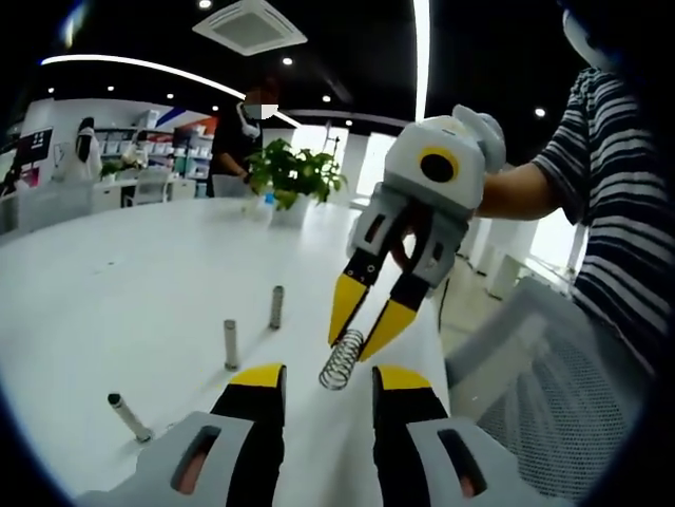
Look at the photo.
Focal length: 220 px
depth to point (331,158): 79.0 cm
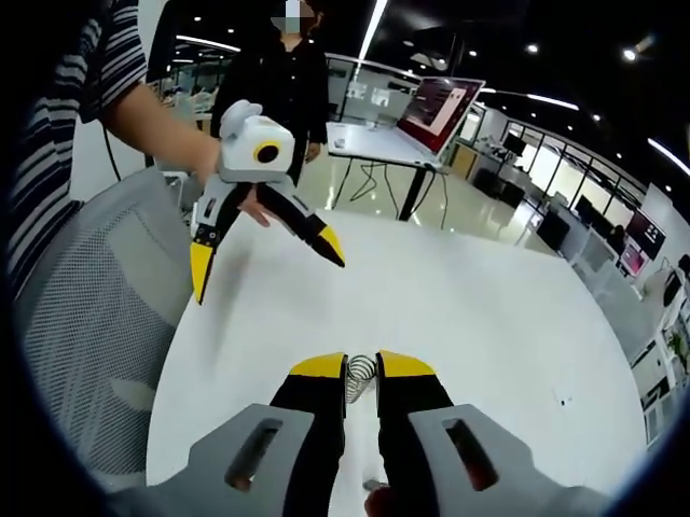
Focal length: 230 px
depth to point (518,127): 397.7 cm
